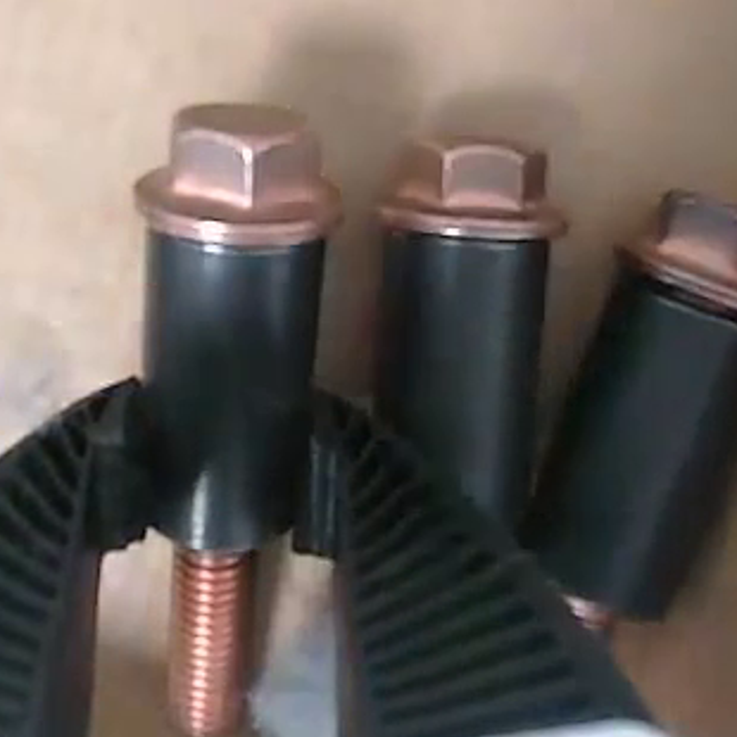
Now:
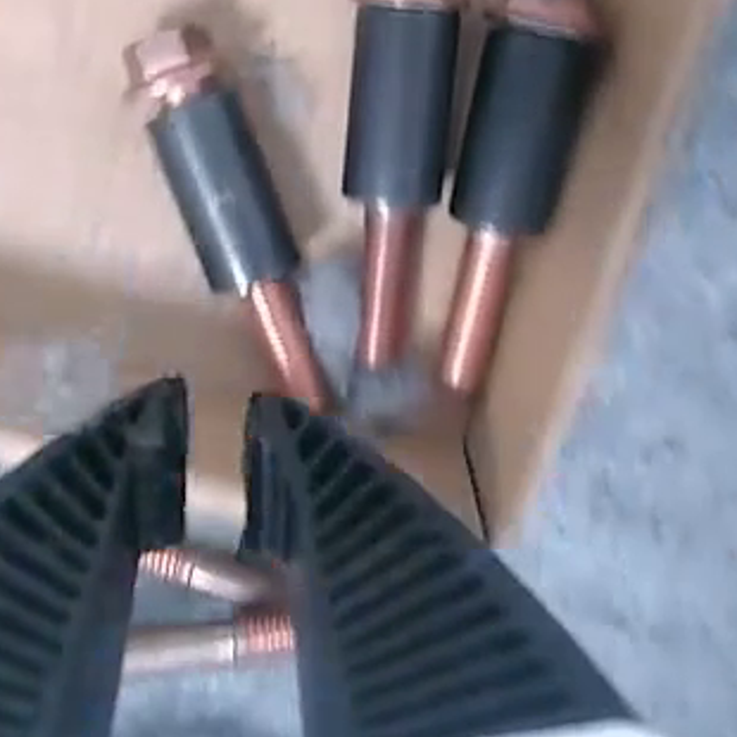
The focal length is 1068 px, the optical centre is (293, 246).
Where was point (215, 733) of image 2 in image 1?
out of view
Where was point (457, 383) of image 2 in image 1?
out of view
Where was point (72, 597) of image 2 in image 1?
on the gripper
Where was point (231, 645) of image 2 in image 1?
out of view
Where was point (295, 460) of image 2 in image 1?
on the gripper
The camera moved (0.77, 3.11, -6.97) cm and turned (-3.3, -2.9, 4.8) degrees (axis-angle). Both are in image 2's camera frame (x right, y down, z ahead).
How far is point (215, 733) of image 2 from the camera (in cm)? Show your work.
In image 1: out of view, so can't triangulate
Depth: about 22.4 cm
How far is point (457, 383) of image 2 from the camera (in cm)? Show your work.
In image 1: out of view, so can't triangulate
Depth: about 20.5 cm
